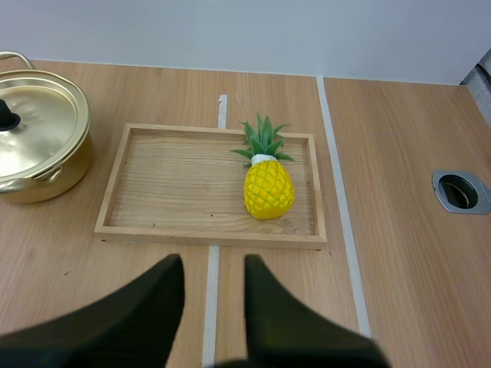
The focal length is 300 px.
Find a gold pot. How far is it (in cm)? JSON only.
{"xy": [44, 114], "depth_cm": 33.9}
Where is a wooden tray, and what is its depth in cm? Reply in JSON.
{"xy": [174, 192], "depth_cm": 37.3}
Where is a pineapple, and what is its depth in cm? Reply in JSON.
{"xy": [268, 187], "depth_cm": 32.0}
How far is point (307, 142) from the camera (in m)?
0.419
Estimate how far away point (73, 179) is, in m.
0.363
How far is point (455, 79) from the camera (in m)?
0.521
